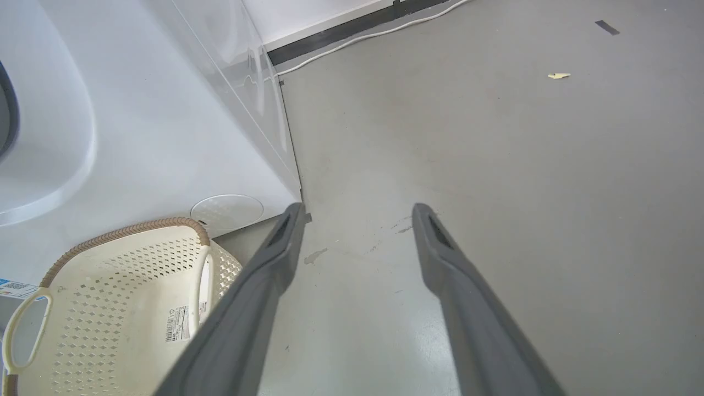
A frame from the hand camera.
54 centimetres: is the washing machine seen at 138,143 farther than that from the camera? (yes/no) no
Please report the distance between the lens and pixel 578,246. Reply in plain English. Seen from the camera, pixel 578,246 lies at a depth of 40.9 centimetres.
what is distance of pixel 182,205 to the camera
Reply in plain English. Pixel 182,205 sits 40.9 centimetres from the camera.
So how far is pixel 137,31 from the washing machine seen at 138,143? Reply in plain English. Measured in 3D, the distance from pixel 137,31 to the washing machine seen at 138,143 is 13.3 centimetres.
